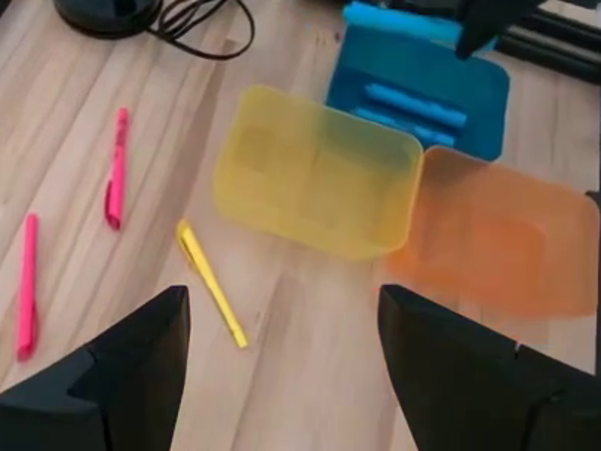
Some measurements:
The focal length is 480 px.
the camera and pixel <260, 297> more than 65 cm apart? Format: JSON -> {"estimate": false}
Need to know if pixel <459, 282> is further from the camera than pixel <23, 393>. Format: JSON -> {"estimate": true}
Pixel <120, 15> and pixel <451, 408>: which of them is farther from the lens? Format: JSON -> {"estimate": "pixel <120, 15>"}
what's the real distance pixel <459, 282> to pixel <260, 297>
Report lengths in cm. Format: JSON -> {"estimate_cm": 20.9}
Give me the range from the camera to pixel <555, 349>. Report lengths in cm. Format: JSON -> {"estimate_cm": 52.0}
What distance separates pixel <555, 349> from pixel <120, 15> (cm)? Format: JSON -> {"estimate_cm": 58.1}
